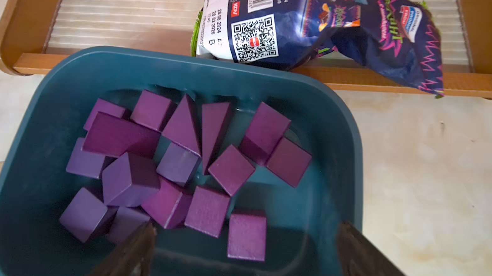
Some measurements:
**I'm teleoperating. How do I nudge the gripper in its own frame to get to the storage bin near (30, 134) in centimeters? Round it. Format: JSON Count left and down and forward as positive.**
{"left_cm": 16, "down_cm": 0, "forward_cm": 7}

